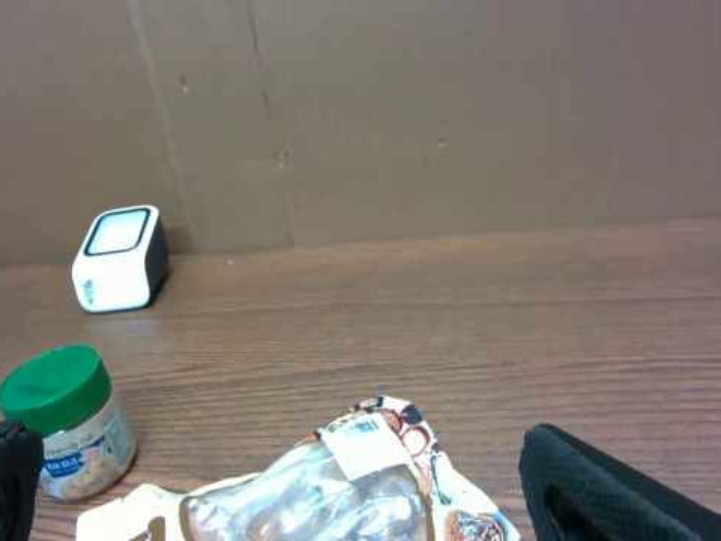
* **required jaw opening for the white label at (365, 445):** 0.038 m
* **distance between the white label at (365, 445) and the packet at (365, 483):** 0.026 m
